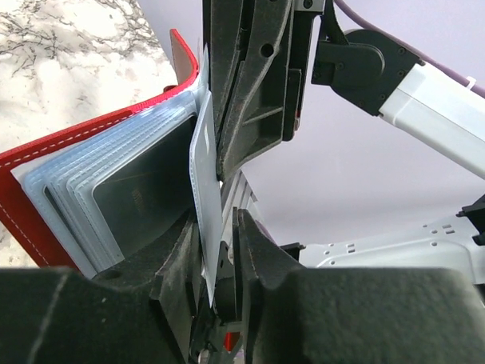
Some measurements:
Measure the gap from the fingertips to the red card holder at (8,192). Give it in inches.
About 3.3 inches
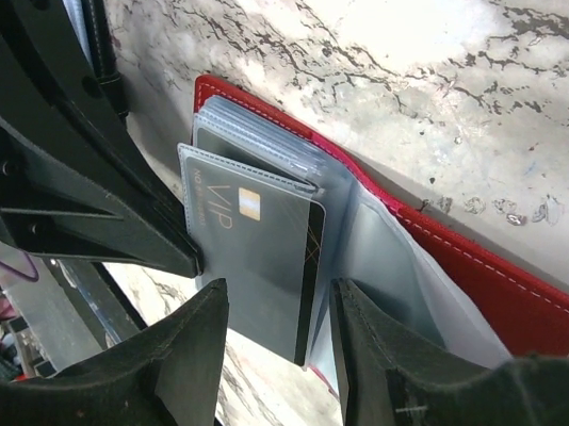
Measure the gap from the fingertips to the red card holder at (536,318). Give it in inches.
About 3.1 inches
